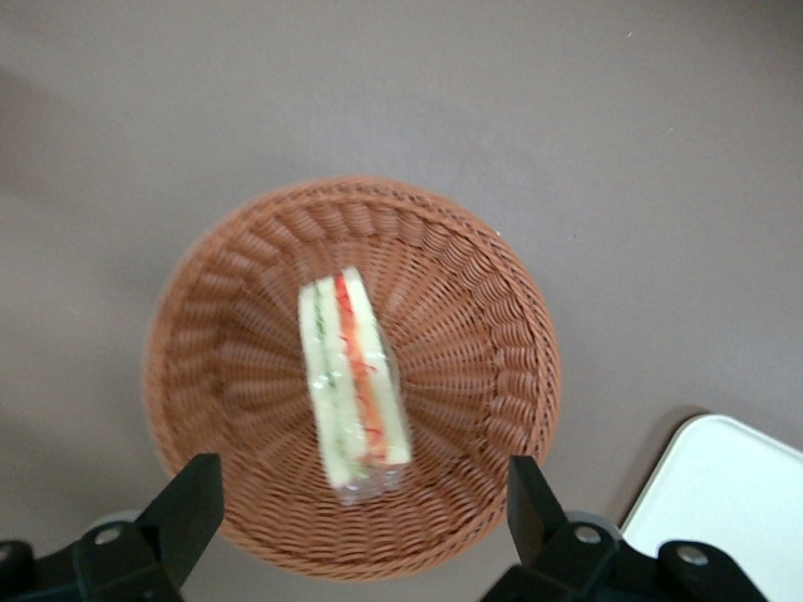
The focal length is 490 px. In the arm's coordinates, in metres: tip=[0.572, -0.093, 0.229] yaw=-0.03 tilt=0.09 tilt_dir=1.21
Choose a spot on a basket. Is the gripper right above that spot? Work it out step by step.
Basket: at (454, 364)
Going straight down, the gripper lands at: (377, 374)
Error right in the image: about 0.058 m
Error up in the image: about -0.011 m, after correcting for the viewing angle (in raw pixels, the point is above the landing spot)
Image right, in the arm's axes = (cos(yaw), sin(yaw)) = (cos(-0.03), sin(-0.03)) = (1.000, -0.030)
Image up, in the arm's axes = (-sin(yaw), cos(yaw)) = (0.030, 1.000)
Move = error right * image right + error up * image up = 0.058 * (1.000, -0.030) + (-0.011) * (0.030, 1.000) = (0.058, -0.013) m
Goal = tip + move = (0.572, -0.093) + (0.058, -0.013) = (0.630, -0.106) m
Length of the move = sqrt(0.058^2 + (-0.013)^2) = 0.059 m
Lined up (within 0.02 m)? 0.059 >= 0.02, so no
